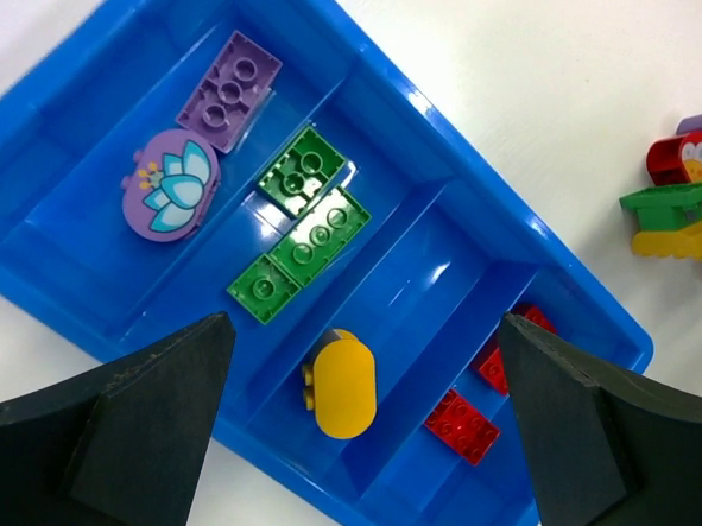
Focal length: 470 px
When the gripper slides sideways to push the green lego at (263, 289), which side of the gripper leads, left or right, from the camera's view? Left
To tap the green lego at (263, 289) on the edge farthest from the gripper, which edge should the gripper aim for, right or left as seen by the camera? Left
